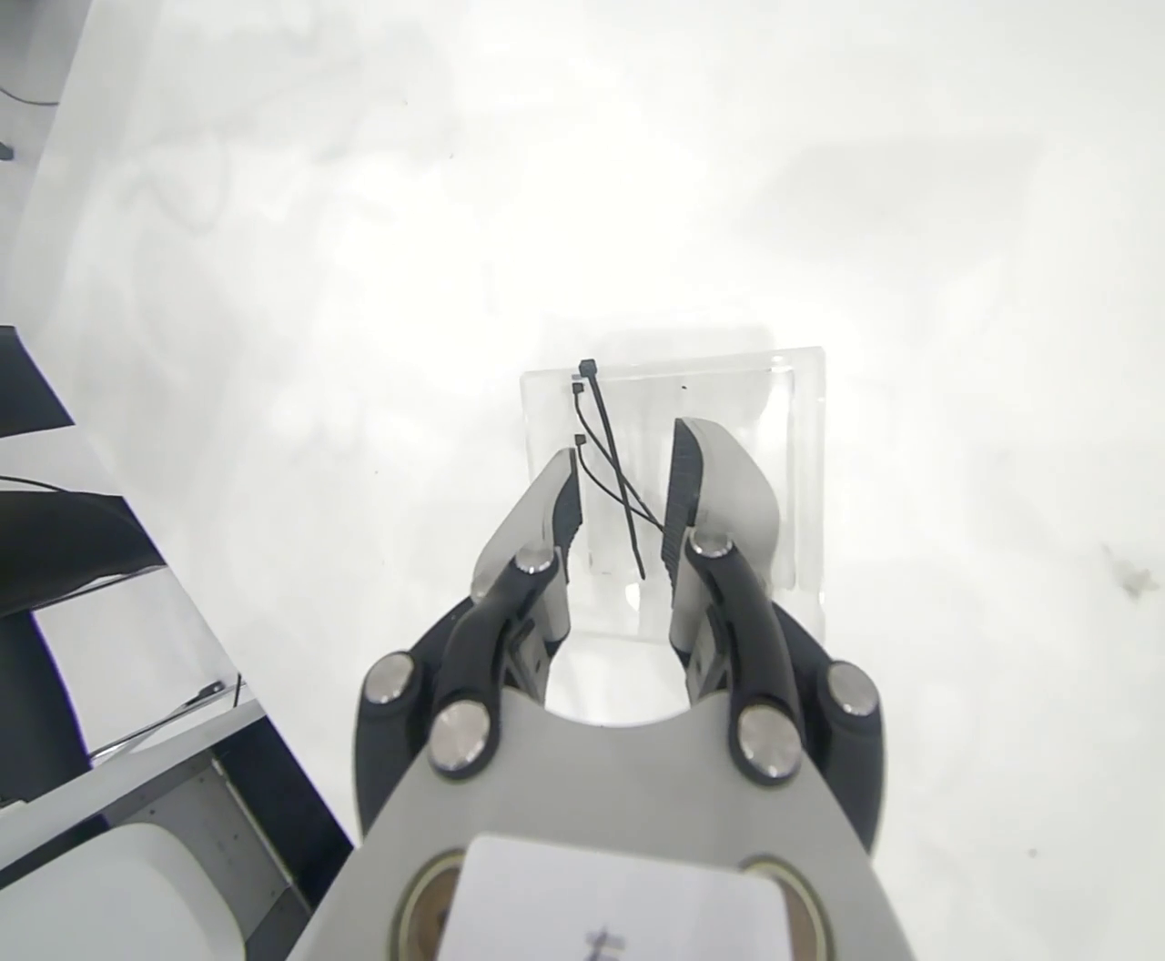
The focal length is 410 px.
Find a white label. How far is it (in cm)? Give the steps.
Position in the image: (528, 899)
Endpoints: (454, 897), (782, 897)
Size in pixels = 782 − 454 = 328 px
Real size ≈ 3.6 cm
Distance from the camera = focal length × real size / size in pixels = 410 × 3.6 / 328 = 4.5 cm
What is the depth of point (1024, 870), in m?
0.147
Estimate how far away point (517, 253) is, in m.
0.173
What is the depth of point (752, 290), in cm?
14.9
